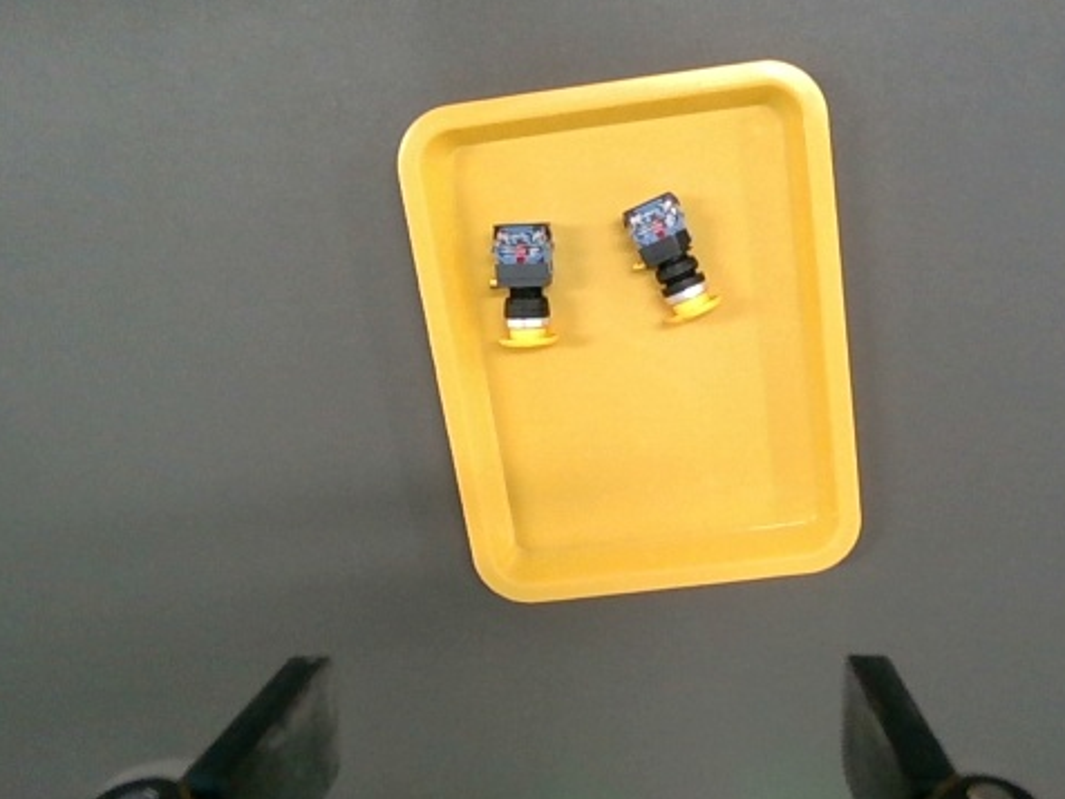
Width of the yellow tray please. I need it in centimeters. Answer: 26.4 centimeters.
